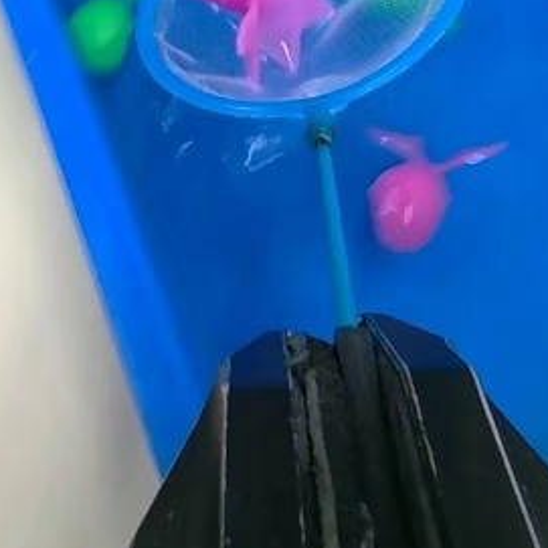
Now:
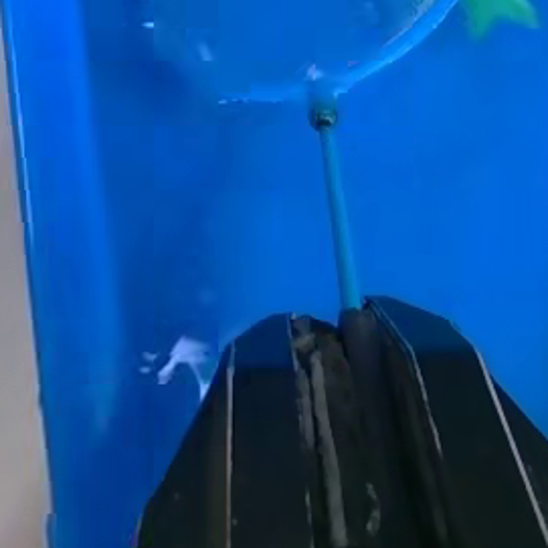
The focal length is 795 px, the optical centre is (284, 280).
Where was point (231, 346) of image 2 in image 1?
on the gripper
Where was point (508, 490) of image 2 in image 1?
on the gripper
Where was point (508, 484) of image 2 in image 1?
on the gripper
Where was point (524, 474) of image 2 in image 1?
on the gripper
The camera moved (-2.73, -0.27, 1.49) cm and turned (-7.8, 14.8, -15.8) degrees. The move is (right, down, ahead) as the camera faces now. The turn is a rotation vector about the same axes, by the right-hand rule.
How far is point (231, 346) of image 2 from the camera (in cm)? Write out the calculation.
In image 1: it moves with the camera, so can't triangulate
Depth: about 7.9 cm
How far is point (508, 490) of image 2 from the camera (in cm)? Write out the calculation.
In image 1: it moves with the camera, so can't triangulate
Depth: about 6.2 cm
